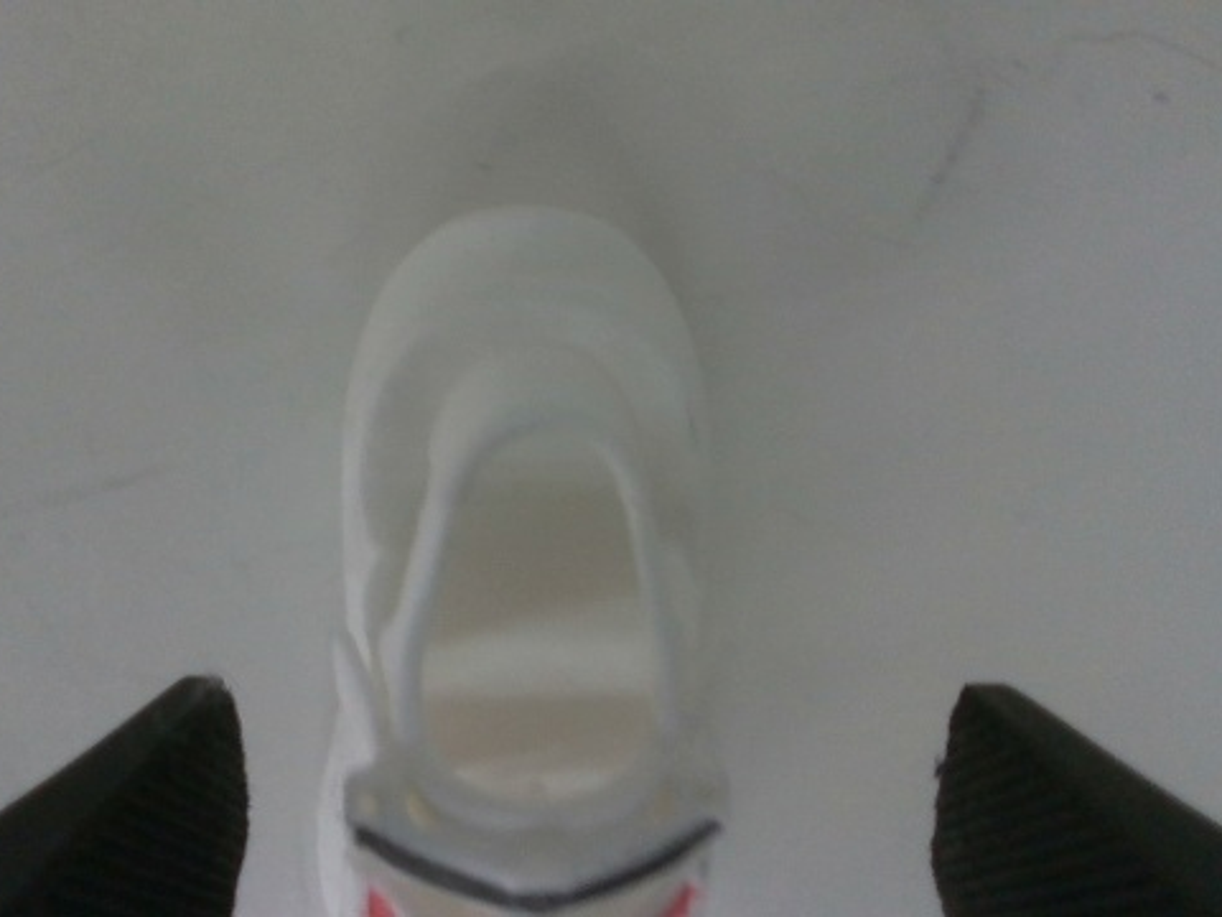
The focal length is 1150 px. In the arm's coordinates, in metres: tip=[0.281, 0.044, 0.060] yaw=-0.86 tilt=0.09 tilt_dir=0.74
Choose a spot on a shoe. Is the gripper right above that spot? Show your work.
Shoe: pixel (530, 551)
Spot straight below the gripper: (581, 601)
Offset right in the image ≈ -0.007 m
Offset up in the image ≈ 0.007 m
Image right, in the arm's axes = (cos(yaw), sin(yaw)) = (cos(-0.86), sin(-0.86)) = (0.652, -0.758)
Image up, in the arm's axes = (-sin(yaw), cos(yaw)) = (0.758, 0.652)
Move = offset right × image right + offset up × image up = -0.007 × (0.652, -0.758) + 0.007 × (0.758, 0.652) = (0.001, 0.010) m
New position = tip + move = (0.281, 0.044) + (0.001, 0.010) = (0.282, 0.054) m
Length of the move = √(0.001² + 0.010²) = 0.010 m
Lined up (within 0.02 m)? 0.010 < 0.02, so yes
